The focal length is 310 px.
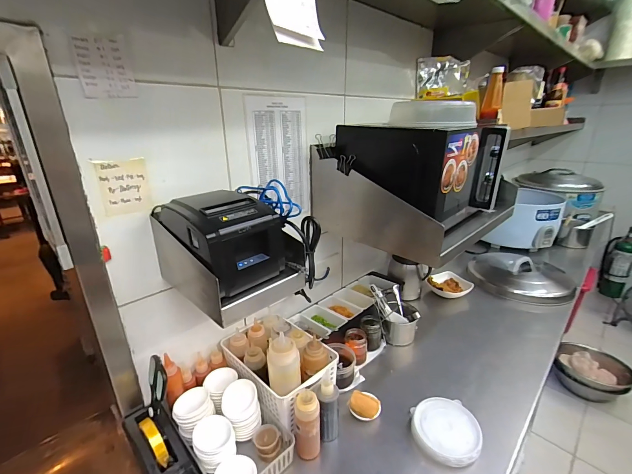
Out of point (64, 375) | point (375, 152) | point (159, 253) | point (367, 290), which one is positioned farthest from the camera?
point (64, 375)

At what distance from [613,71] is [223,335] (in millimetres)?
2616

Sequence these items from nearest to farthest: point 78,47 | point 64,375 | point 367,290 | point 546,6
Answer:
point 78,47 → point 367,290 → point 546,6 → point 64,375

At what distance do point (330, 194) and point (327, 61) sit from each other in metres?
0.358

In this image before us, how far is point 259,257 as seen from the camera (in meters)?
0.534

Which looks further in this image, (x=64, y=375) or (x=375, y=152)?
(x=64, y=375)

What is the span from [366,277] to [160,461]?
32.56 inches

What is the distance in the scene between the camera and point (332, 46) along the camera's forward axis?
2.742 feet

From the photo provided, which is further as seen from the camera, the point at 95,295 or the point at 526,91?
the point at 526,91

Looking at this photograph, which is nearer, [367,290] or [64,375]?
[367,290]

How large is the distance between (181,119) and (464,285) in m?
1.106

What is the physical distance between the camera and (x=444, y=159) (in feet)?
2.130

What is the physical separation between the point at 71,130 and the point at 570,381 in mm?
2355

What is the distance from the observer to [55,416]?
180.3cm

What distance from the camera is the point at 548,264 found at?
1499 mm

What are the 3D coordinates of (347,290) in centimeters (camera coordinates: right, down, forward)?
(11.1, 19.0, 110.1)

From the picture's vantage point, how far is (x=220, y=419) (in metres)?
0.629

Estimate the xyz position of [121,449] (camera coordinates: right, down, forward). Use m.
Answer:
(-0.427, 0.465, 0.686)

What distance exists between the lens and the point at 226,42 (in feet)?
2.020

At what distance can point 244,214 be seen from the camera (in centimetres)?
51.8

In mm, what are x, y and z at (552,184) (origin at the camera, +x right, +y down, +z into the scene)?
(1348, -301, 1783)

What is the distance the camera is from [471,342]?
1069 mm

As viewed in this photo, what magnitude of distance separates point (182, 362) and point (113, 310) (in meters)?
0.208
